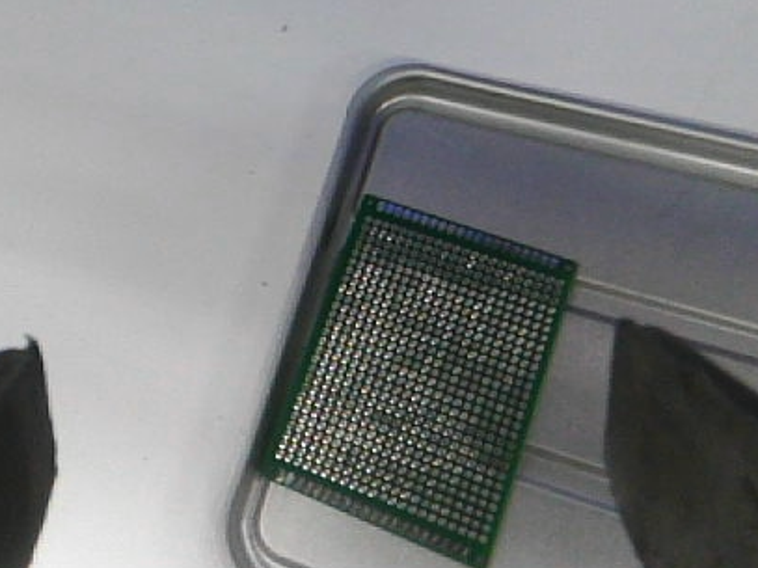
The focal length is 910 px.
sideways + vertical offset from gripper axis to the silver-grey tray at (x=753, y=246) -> Move the gripper 111mm right and 35mm down.
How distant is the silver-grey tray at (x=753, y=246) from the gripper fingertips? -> Around 166mm to the silver-grey tray at (x=753, y=246).
